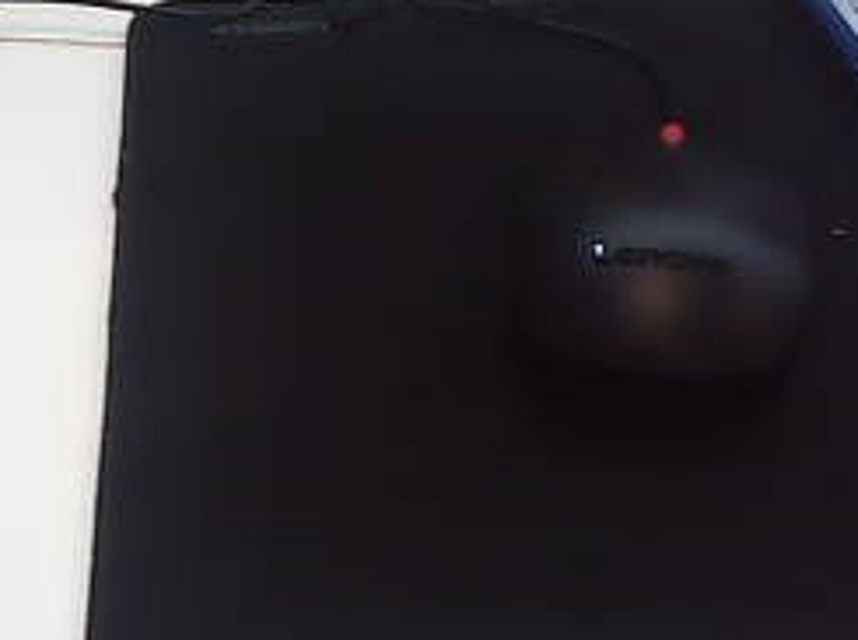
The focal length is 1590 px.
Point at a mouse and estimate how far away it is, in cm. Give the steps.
Pixel: (667, 271)
Endpoints: (516, 258), (810, 258)
Apparent size = 810 - 516 = 294 px
Real size ≈ 5.9 cm
Depth = focal length · real size / apparent size = 1590 · 5.9 / 294 = 31.9 cm
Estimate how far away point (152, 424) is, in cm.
32.4
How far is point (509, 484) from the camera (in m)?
0.31
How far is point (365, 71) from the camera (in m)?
0.45
